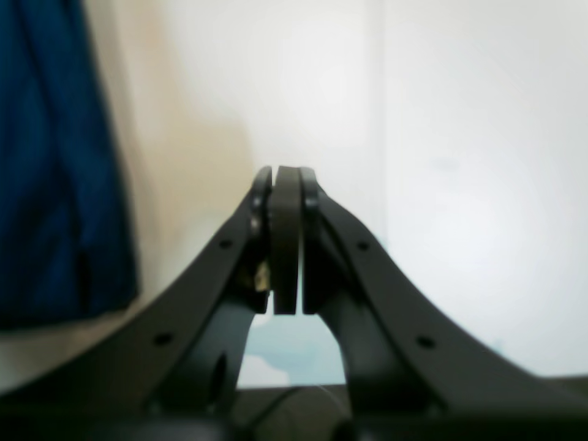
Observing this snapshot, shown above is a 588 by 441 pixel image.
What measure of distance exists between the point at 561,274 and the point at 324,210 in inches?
6.24

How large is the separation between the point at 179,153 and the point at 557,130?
192 millimetres

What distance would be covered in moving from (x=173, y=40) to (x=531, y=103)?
17.9 cm

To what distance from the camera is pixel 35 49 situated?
0.541ft

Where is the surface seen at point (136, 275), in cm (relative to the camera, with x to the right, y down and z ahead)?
(-9.1, 3.2, 19.3)

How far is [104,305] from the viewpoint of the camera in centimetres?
19.1

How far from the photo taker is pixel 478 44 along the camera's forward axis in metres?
0.157

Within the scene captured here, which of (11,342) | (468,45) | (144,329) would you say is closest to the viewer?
(144,329)

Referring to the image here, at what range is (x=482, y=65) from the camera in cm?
15.9

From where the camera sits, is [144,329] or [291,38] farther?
[291,38]

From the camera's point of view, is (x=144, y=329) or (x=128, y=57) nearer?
(x=144, y=329)

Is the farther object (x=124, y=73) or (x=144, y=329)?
(x=124, y=73)

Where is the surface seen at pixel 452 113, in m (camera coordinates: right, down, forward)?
(0.077, -0.052, 0.164)

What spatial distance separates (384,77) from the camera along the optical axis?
0.536ft

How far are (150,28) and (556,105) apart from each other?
20.3 cm

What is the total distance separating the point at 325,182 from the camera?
0.177 metres

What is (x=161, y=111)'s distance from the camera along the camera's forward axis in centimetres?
17.8

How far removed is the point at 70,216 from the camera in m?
0.182

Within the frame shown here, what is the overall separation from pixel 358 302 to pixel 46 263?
7.52 inches

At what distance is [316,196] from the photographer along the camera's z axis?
97 mm

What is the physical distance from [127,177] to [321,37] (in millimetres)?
128

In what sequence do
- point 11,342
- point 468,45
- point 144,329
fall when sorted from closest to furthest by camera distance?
point 144,329, point 468,45, point 11,342

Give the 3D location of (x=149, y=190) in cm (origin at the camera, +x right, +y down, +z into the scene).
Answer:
(-8.2, -1.7, 18.9)
